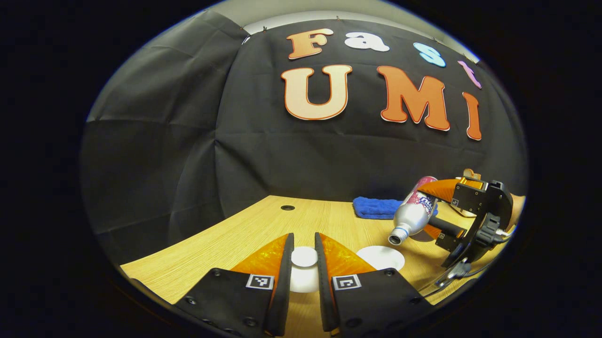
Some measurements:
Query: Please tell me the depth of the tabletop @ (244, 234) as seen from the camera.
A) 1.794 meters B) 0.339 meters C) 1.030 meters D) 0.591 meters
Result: B
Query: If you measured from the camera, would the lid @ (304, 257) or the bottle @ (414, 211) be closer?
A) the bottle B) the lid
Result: B
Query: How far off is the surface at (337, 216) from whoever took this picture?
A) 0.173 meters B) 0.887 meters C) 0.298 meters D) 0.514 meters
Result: D
